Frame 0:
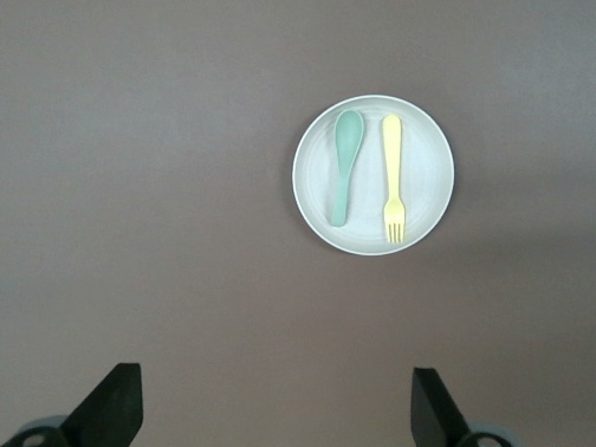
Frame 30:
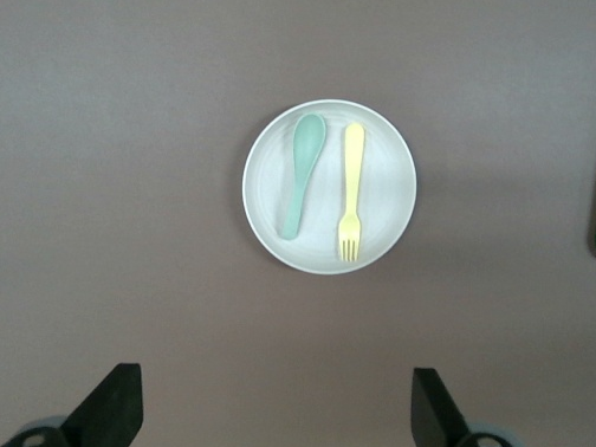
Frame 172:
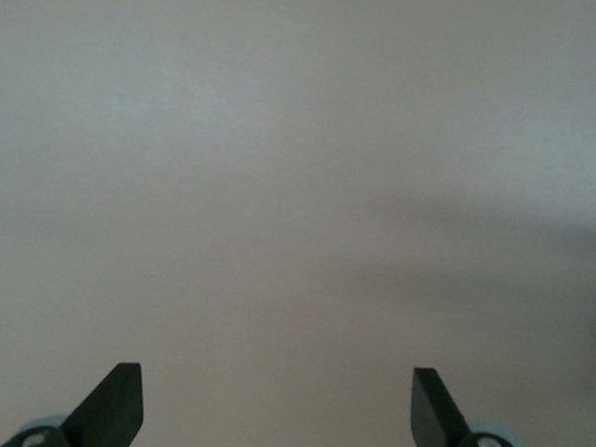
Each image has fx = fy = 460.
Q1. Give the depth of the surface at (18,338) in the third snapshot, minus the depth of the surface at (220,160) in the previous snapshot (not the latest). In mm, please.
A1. 79 mm

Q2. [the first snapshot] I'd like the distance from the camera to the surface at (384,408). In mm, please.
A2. 637 mm

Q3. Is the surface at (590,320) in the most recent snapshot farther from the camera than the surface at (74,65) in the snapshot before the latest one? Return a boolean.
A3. true

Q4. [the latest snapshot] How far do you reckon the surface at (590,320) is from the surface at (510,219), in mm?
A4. 172 mm

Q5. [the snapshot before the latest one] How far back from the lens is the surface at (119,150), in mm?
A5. 514 mm

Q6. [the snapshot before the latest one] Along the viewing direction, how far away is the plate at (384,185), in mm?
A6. 544 mm

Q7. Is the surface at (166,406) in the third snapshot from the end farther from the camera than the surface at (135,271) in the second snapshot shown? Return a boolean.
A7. true

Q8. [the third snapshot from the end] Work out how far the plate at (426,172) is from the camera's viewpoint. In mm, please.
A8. 580 mm

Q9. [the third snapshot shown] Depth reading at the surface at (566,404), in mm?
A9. 592 mm

